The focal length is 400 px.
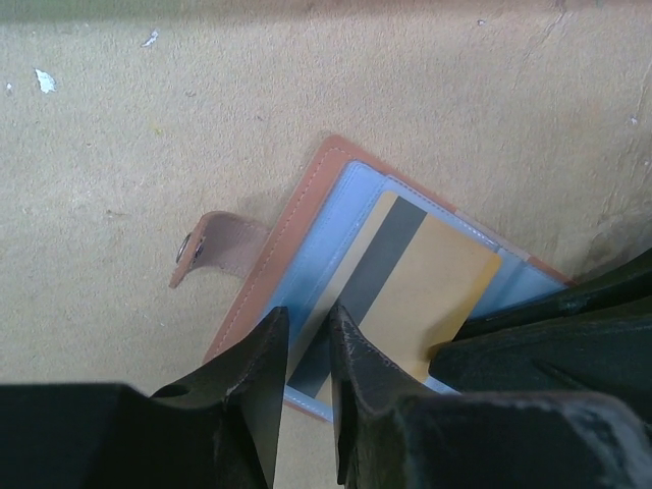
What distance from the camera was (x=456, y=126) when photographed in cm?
15.3

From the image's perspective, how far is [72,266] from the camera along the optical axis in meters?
0.141

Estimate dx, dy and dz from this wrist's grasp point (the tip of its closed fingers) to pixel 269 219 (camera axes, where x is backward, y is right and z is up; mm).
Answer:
(0, -15, 35)

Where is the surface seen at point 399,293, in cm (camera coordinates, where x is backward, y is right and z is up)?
(-15.1, 2.6, -1.7)

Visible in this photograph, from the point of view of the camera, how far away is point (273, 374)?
9.8cm

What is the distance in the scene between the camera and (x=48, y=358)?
0.480 ft

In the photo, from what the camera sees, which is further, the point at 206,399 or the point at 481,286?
the point at 481,286

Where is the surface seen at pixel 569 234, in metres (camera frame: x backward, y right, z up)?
(-0.171, 0.104, 0.006)

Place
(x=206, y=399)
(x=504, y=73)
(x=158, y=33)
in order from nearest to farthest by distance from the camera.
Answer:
(x=206, y=399), (x=158, y=33), (x=504, y=73)

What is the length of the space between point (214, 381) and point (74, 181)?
100 mm

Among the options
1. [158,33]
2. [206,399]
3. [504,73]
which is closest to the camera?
[206,399]

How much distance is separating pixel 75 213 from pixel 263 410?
0.337 feet

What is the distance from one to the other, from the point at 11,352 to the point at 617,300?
220mm

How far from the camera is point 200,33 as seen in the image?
5.17 inches

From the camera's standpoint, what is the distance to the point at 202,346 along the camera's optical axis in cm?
15.5

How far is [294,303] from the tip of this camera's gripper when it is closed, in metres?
0.007

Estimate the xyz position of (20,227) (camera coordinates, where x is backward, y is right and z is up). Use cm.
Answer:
(-13.5, -10.7, 0.7)

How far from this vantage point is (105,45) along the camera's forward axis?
128 millimetres

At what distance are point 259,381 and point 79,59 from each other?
0.121 meters

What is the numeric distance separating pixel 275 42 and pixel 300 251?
73 millimetres

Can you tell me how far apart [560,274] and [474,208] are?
5.4 centimetres

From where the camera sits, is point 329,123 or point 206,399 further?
point 329,123

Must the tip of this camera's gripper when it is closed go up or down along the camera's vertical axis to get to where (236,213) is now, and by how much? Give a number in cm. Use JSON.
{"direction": "up", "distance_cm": 3.8}

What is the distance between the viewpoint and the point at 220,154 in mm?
141

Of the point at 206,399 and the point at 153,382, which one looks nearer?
the point at 206,399

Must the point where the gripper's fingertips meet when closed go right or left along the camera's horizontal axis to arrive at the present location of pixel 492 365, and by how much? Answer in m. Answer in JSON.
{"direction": "right", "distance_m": 0.065}

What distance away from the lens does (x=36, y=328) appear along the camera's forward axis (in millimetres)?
143
